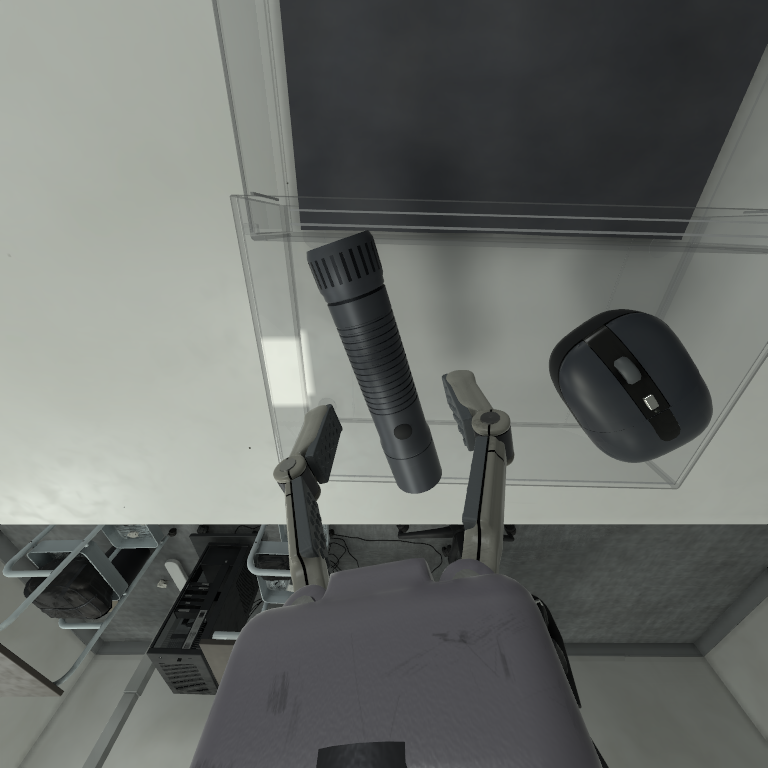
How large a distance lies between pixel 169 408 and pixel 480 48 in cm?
36.9

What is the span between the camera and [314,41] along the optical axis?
170 millimetres

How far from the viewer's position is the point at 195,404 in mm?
297

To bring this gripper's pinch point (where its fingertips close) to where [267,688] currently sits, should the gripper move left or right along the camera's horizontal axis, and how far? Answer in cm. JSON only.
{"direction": "left", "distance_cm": 2.0}

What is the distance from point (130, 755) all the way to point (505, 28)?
3458 mm

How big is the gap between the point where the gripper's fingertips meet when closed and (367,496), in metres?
0.256

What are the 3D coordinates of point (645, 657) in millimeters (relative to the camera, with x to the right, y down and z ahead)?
(1969, 2060, 2248)

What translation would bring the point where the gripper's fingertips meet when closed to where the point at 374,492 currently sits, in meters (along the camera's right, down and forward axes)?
(-0.014, 0.113, 0.223)

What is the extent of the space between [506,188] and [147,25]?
0.236 meters

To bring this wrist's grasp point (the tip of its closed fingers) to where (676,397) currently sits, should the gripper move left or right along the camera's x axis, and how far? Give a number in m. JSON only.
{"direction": "right", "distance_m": 0.144}

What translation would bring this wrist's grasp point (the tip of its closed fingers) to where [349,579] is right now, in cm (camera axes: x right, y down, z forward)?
(-0.9, 2.4, -7.0)

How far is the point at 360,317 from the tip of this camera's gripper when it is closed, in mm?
48

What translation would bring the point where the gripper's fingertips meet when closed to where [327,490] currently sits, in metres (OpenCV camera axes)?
(-0.069, 0.110, 0.222)

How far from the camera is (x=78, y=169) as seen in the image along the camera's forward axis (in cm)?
20.8

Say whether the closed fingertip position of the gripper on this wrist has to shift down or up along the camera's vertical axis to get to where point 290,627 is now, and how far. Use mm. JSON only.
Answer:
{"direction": "down", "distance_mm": 27}

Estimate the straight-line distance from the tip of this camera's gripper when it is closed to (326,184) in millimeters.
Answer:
172

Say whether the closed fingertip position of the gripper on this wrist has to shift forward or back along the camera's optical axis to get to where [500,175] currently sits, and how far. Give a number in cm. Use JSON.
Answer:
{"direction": "forward", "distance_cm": 7.0}

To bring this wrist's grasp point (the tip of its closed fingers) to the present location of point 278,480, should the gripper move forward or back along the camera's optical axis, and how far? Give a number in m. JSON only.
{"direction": "back", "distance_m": 0.026}

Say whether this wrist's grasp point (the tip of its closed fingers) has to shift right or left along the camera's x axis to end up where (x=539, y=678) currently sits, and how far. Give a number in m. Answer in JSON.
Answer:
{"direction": "right", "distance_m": 0.017}

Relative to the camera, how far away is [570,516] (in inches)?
14.49
